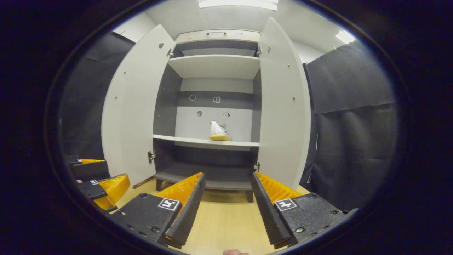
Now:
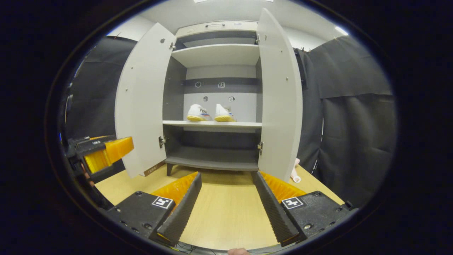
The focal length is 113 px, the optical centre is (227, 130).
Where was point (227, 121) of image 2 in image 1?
[222, 139]
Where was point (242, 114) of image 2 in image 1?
[237, 132]
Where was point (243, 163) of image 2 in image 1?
[237, 182]
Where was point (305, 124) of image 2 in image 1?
hidden
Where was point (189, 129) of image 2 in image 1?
[181, 144]
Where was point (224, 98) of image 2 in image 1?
[218, 114]
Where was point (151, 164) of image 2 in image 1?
[140, 178]
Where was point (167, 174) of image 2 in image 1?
[157, 189]
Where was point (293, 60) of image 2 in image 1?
[303, 77]
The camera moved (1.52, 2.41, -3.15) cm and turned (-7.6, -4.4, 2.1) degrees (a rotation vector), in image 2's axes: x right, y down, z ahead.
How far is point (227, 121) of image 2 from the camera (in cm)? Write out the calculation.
Match in image 1: (222, 139)
Lens distortion: small
With the camera's turn undone = (222, 139) rotated by (7.6, 4.4, -2.1) degrees = (231, 124)
Disparity in x = 231 - 227 = 4 px, too small to triangulate
Depth by eye ~ 46.1 cm
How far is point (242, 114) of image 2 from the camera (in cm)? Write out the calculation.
Match in image 1: (237, 132)
Lens distortion: small
With the camera's turn undone = (237, 132) rotated by (7.6, 4.4, -2.1) degrees = (246, 116)
Disparity in x = 246 - 242 = 4 px, too small to triangulate
Depth by eye ~ 73.5 cm
